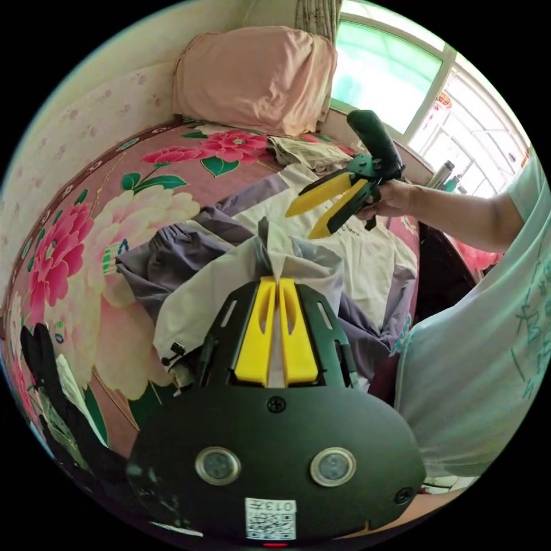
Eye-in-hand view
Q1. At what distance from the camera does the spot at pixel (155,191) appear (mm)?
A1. Around 445 mm.

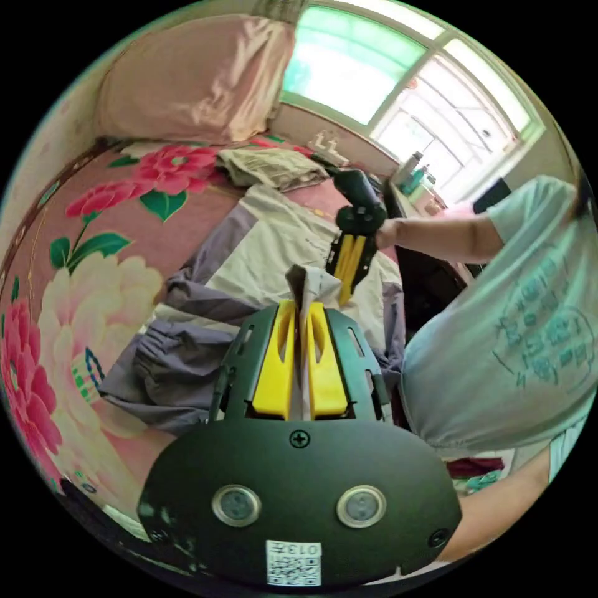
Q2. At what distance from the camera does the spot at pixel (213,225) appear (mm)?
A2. Around 438 mm.

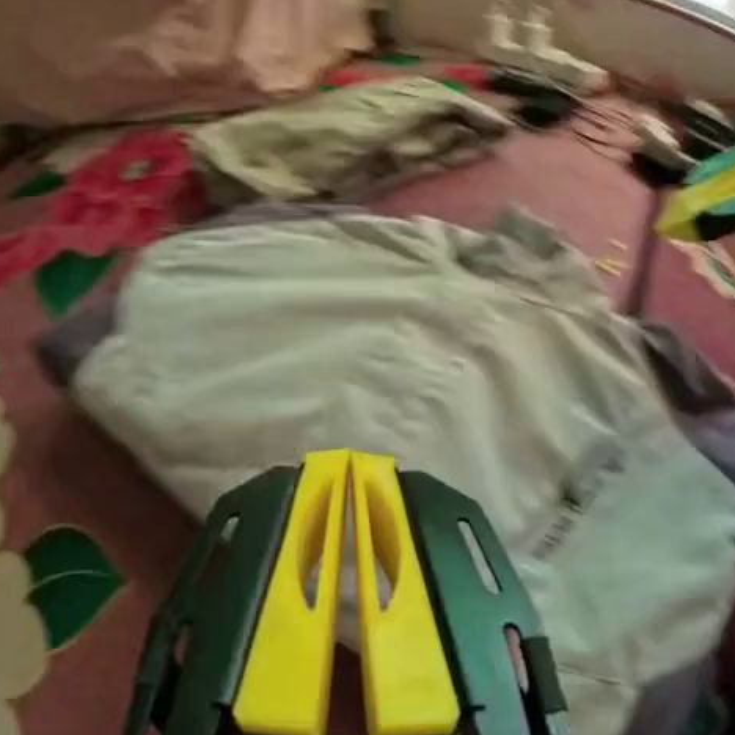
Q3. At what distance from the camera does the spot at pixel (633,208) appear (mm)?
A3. Around 634 mm.

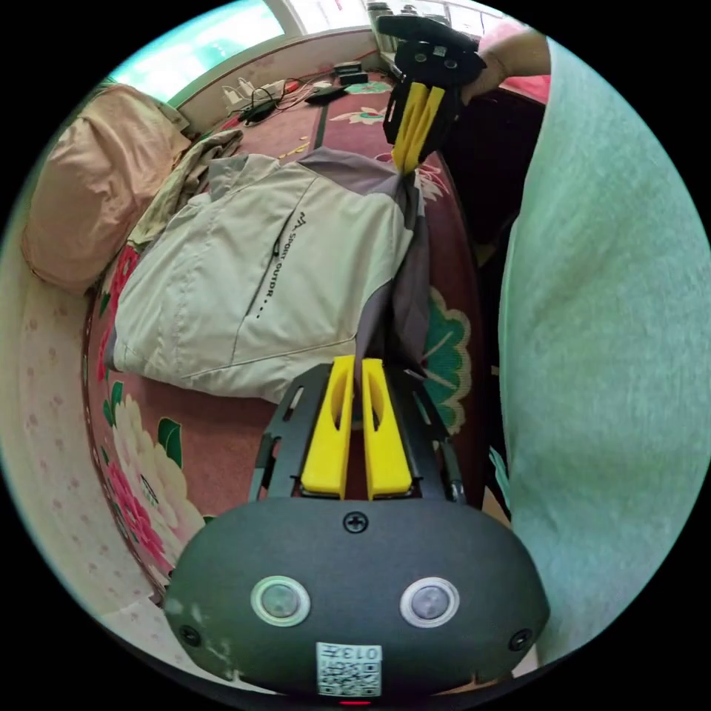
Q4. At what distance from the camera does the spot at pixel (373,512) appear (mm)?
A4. Around 47 mm.

